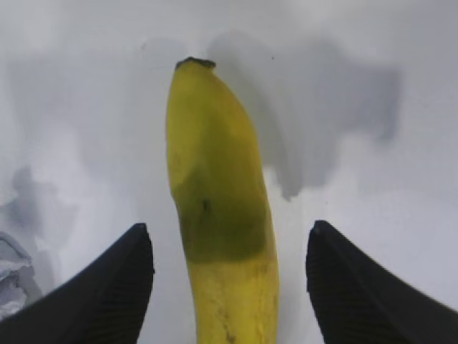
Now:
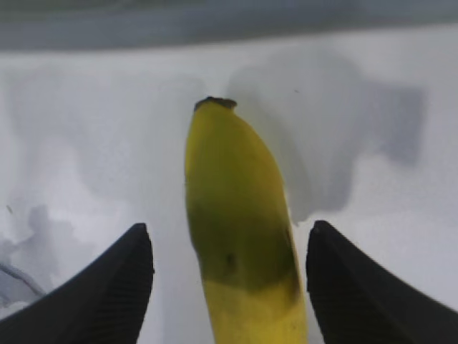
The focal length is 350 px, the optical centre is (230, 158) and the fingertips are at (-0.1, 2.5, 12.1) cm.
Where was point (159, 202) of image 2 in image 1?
[142, 169]
